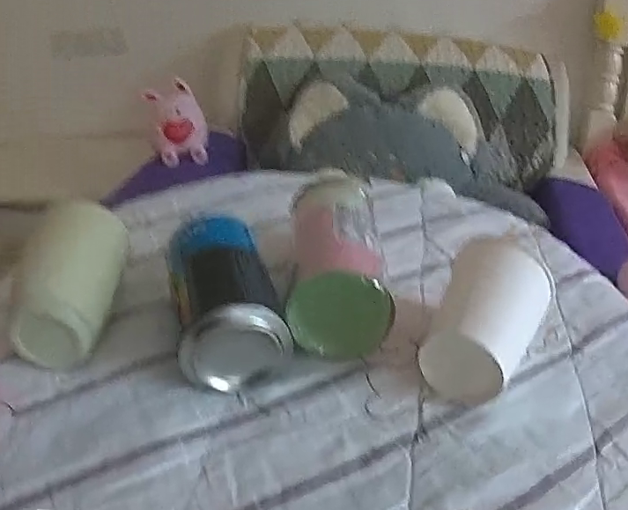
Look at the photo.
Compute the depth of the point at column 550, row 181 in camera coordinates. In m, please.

1.005m

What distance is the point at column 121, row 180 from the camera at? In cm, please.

123.9cm

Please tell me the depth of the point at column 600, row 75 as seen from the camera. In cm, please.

111.6cm

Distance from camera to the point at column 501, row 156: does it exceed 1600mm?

no

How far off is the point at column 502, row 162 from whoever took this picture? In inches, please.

42.2in

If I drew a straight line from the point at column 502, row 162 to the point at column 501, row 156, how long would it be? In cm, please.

1.4cm

